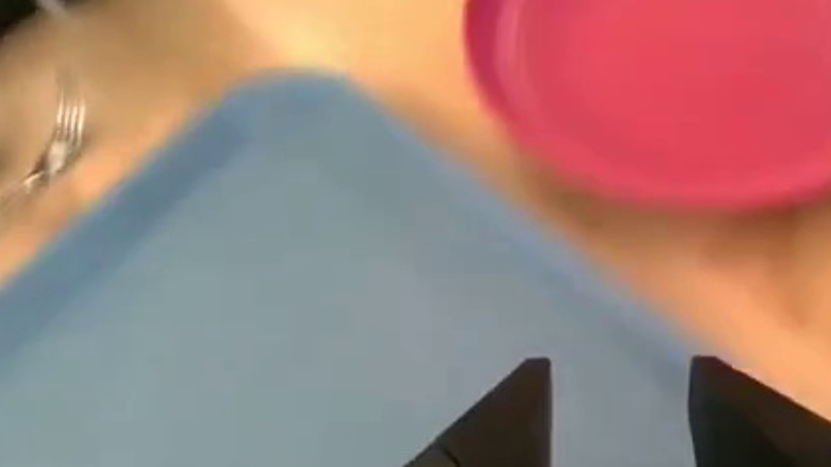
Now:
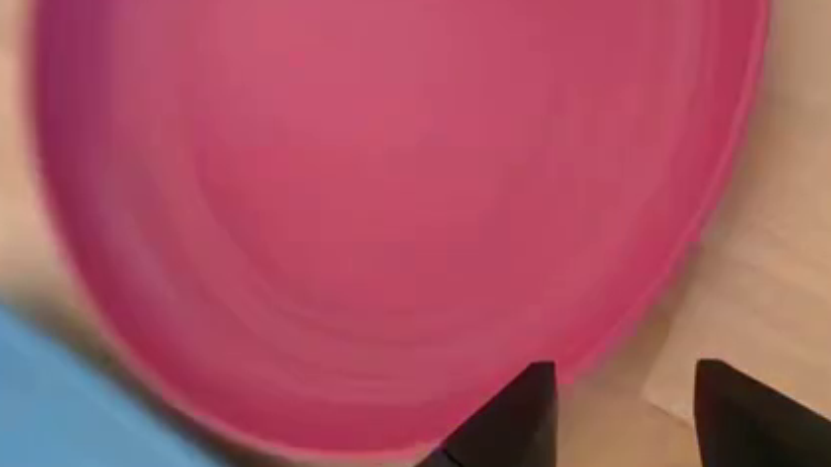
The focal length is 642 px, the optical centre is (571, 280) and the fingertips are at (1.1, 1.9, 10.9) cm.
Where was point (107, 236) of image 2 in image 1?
[499, 19]
